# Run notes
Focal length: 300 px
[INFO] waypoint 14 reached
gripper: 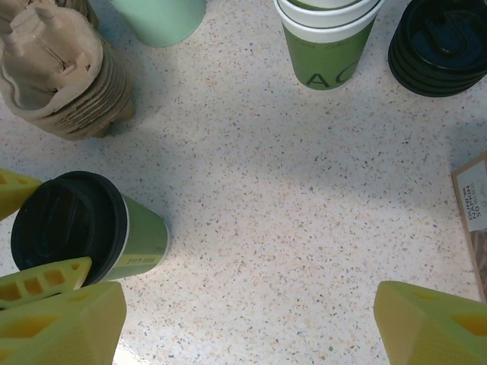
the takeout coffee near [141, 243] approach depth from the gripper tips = 0.124 metres.
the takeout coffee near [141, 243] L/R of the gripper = Left.
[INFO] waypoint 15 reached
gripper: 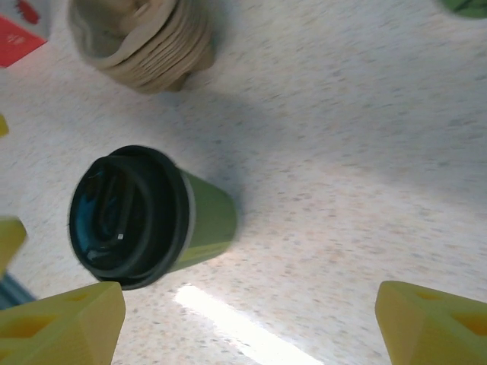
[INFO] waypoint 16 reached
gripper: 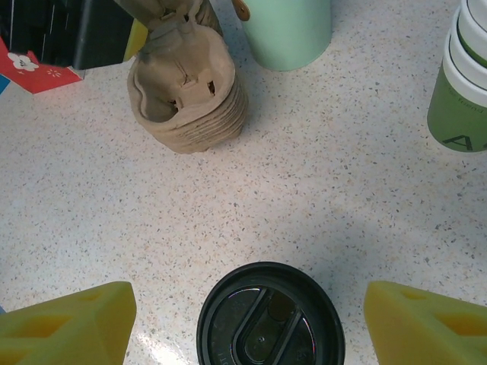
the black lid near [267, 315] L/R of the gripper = Right.
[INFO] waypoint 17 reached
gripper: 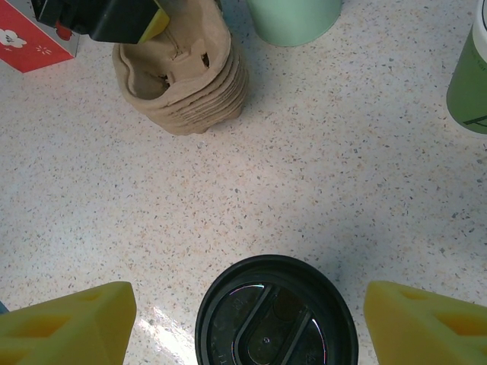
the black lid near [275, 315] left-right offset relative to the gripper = Right by 0.014 metres.
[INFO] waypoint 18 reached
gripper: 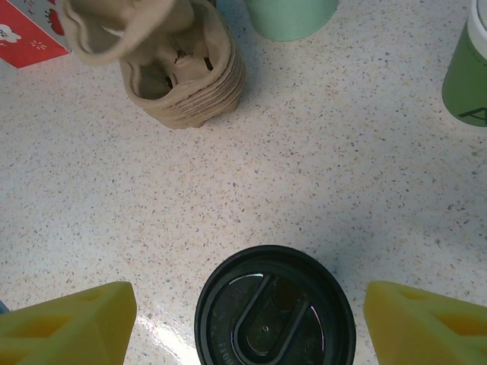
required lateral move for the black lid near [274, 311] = Right.
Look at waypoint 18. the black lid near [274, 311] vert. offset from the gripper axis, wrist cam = Down by 0.055 metres.
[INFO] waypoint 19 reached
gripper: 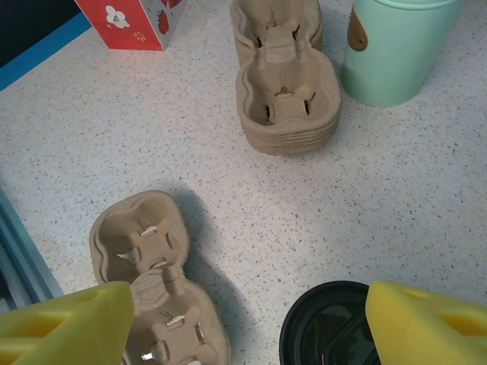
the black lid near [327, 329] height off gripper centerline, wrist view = Down by 0.091 metres.
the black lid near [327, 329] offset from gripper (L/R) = Right by 0.050 metres.
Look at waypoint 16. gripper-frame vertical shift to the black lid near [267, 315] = Down by 0.070 metres.
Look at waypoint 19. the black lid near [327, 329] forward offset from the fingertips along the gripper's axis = 0.059 metres.
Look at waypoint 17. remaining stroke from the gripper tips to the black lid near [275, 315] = 0.039 metres.
